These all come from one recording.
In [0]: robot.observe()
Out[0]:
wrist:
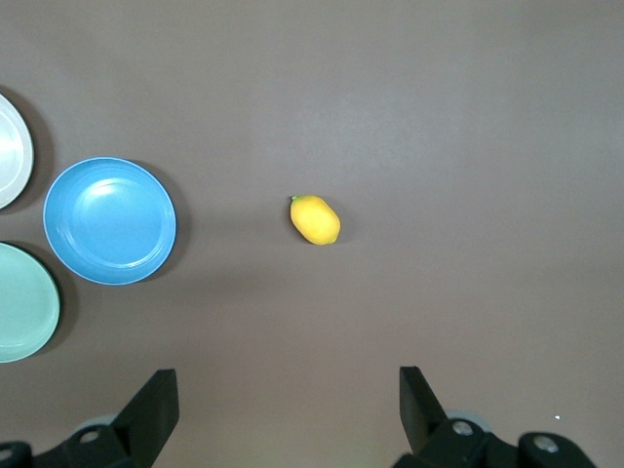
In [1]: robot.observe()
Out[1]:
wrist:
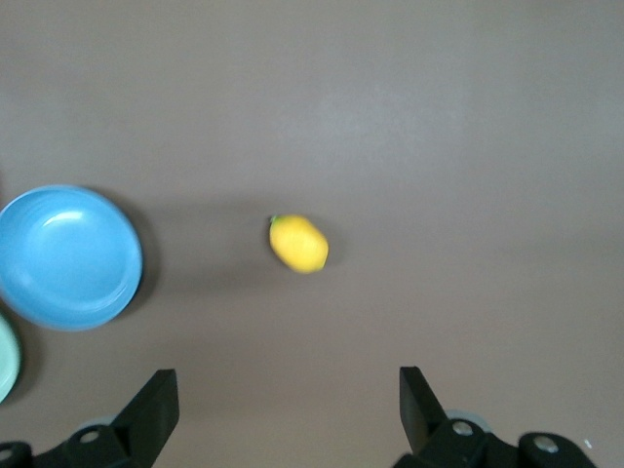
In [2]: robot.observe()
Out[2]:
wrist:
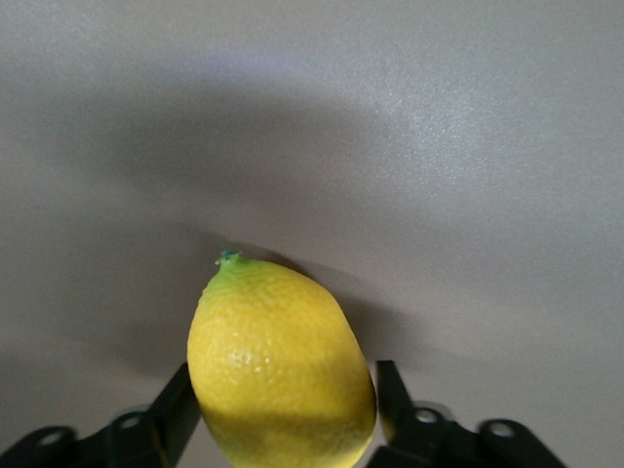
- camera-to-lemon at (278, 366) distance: 5 inches
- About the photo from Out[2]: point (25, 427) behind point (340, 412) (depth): 3 inches
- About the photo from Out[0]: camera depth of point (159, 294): 25 inches
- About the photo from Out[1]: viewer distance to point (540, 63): 20 inches
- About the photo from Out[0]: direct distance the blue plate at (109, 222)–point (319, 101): 15 inches
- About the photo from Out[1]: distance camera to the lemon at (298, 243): 19 inches
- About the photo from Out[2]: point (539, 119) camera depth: 6 inches
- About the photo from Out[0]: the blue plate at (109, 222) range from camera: 24 inches
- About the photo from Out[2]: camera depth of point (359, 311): 7 inches
